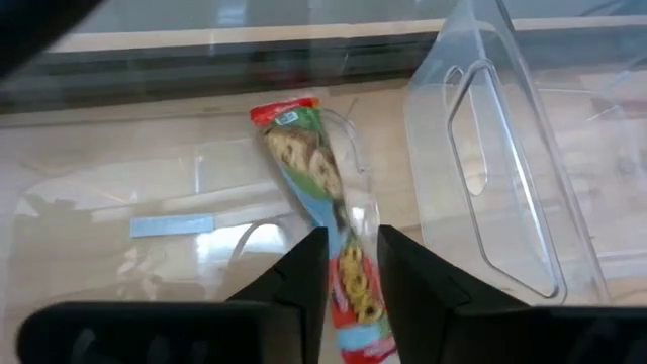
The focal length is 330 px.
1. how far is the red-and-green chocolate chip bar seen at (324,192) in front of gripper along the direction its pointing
4.8 cm ahead.
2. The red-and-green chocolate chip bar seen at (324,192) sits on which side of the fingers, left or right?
Pretty sure it's left.
